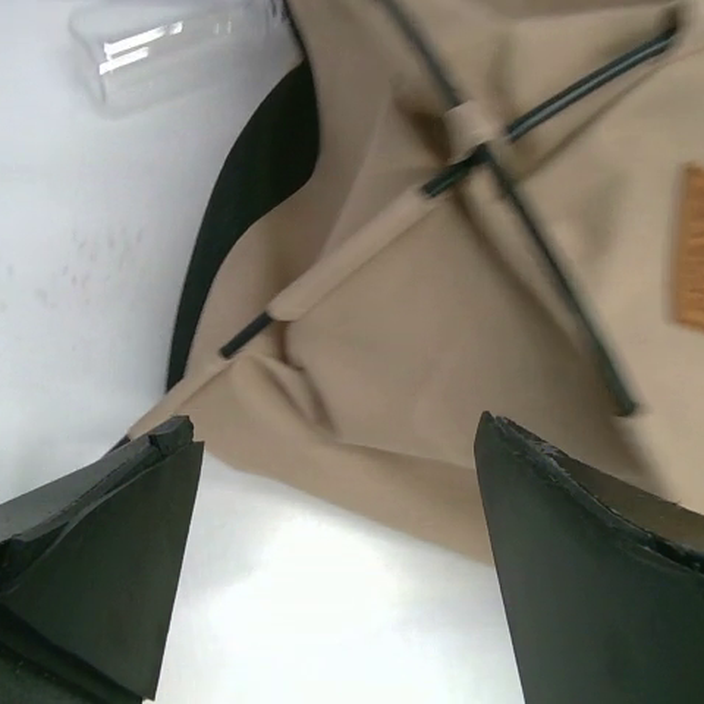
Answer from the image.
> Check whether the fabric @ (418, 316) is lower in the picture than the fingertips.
no
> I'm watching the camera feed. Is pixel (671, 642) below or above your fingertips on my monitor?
below
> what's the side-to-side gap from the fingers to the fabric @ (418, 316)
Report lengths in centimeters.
right: 3.0 centimeters
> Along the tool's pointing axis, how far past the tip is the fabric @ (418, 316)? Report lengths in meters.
about 0.071 meters
